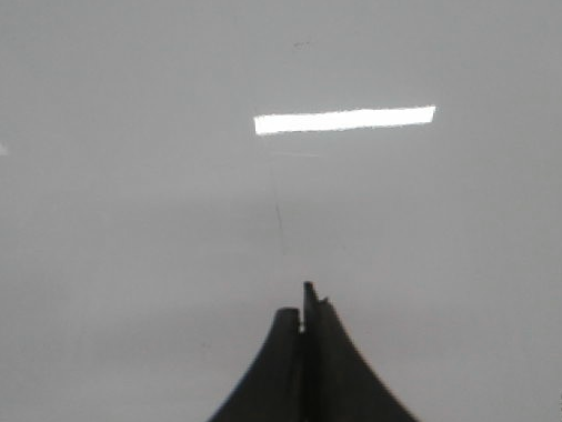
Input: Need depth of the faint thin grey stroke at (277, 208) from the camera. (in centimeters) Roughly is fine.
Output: I'd estimate 31 cm.
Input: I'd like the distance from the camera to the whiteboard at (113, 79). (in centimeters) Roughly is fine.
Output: Close to 31 cm.
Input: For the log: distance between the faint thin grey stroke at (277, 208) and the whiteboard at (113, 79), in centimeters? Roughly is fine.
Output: About 12 cm apart.
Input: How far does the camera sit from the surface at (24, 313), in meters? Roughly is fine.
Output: Maybe 0.33 m.
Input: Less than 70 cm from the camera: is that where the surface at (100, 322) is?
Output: yes
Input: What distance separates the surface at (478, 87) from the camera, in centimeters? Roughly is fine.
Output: 30 cm, roughly.
